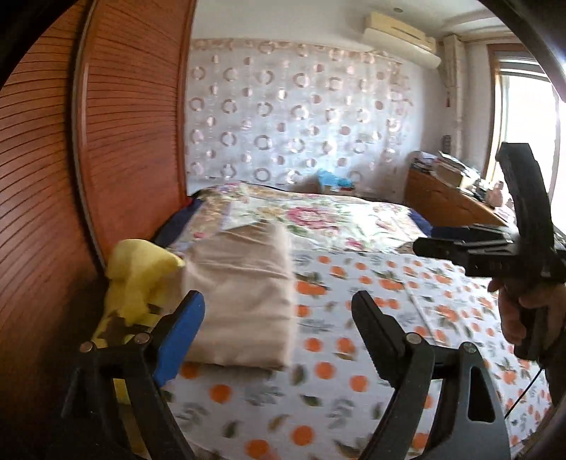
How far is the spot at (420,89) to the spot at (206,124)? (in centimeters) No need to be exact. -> Around 203 centimeters.
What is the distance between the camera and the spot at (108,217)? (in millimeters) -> It's roughly 495 millimeters from the lens.
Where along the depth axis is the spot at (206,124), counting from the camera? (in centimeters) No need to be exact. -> The depth is 161 centimeters.
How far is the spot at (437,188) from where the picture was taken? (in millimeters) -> The camera is 1453 millimeters from the spot at (437,188).
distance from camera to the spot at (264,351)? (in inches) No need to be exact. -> Looks like 6 inches.
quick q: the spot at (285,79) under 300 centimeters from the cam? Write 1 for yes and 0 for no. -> 1
